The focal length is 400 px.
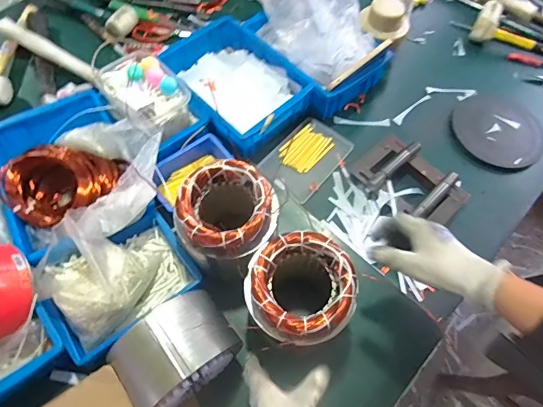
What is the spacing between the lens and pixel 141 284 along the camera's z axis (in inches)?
23.91

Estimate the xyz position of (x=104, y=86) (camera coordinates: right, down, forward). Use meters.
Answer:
(-0.299, -0.210, 0.734)

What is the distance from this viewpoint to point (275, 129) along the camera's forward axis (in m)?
0.823

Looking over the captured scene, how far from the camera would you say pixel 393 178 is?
0.808 metres

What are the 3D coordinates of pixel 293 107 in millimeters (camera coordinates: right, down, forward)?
(46, -195, 817)

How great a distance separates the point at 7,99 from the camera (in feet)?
2.735

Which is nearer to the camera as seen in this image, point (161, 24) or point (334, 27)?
point (334, 27)

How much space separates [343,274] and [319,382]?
140 millimetres

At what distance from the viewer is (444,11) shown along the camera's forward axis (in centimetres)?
105.5

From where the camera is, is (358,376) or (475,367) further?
(475,367)

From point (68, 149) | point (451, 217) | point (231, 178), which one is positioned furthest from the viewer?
point (451, 217)

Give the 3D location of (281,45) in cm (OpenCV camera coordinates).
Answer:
(2.2, -34.1, 86.6)

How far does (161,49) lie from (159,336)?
0.694 meters

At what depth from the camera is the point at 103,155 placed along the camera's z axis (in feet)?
2.248

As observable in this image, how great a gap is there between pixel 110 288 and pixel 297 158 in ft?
1.355

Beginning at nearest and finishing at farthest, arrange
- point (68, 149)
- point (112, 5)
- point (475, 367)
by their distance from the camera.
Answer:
point (68, 149), point (112, 5), point (475, 367)

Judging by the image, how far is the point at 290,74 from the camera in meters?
0.809

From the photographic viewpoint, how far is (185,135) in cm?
74.3

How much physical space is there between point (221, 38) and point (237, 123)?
0.728ft

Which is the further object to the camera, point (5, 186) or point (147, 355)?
point (5, 186)

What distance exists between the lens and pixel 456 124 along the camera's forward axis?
859 millimetres

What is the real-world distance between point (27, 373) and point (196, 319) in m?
0.246

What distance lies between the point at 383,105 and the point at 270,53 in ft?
1.082
